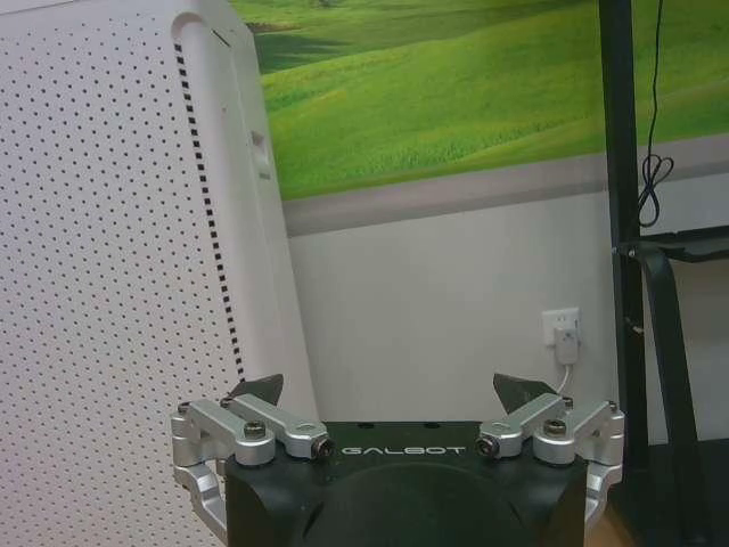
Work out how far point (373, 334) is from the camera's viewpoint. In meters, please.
1.062m.
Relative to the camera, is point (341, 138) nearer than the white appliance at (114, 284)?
Nope.
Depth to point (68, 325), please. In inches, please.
22.7in.
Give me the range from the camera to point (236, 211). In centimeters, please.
56.8cm.
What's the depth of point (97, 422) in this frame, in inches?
23.6in.
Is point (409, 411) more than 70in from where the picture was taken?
Nope.
